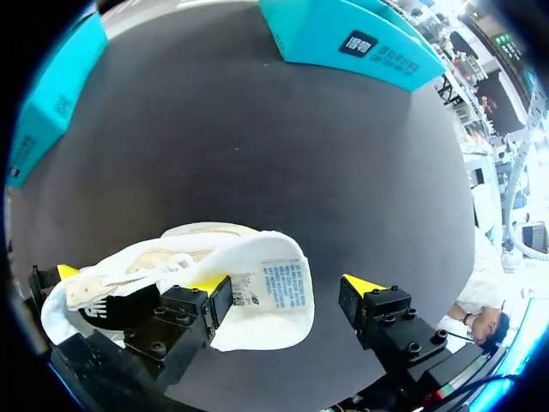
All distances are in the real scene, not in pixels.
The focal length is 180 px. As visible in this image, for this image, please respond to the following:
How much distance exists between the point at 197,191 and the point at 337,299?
0.697 feet

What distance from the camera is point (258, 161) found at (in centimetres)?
19.3

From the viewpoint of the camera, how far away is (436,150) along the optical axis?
1.031 ft

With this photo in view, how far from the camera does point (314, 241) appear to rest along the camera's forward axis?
0.672ft

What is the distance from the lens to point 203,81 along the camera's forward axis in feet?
0.58

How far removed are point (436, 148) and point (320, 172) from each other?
36.4 centimetres

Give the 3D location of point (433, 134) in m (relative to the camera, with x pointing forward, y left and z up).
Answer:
(0.321, -0.381, 0.200)

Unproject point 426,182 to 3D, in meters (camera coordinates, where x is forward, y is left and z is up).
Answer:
(0.284, -0.285, 0.059)

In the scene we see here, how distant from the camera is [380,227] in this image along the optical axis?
23.5cm

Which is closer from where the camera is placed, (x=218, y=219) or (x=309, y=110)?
(x=218, y=219)

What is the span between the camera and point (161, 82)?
159mm

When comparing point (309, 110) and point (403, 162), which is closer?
point (309, 110)

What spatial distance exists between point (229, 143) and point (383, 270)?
0.886 ft

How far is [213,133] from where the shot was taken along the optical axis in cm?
18.0

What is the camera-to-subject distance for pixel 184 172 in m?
0.17

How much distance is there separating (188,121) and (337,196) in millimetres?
205

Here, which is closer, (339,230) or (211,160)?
(211,160)
